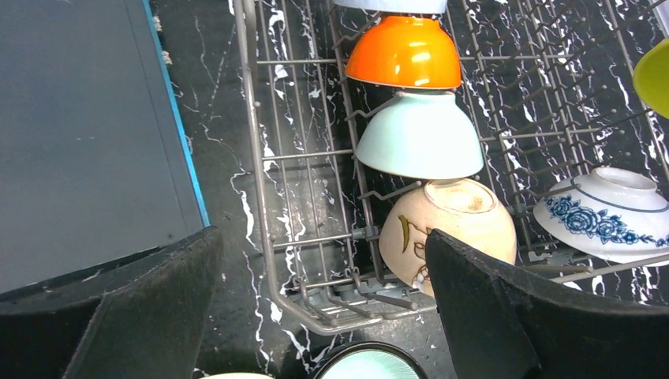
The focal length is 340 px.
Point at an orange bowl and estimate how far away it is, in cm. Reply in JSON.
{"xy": [405, 54], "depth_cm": 30.2}
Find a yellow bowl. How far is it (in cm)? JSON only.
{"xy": [651, 70], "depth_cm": 25.3}
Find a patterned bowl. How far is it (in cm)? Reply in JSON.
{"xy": [607, 216], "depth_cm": 29.5}
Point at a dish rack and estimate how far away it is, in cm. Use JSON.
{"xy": [532, 91], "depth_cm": 49.1}
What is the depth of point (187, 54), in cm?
38.2
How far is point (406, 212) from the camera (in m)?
0.278
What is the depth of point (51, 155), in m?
0.289
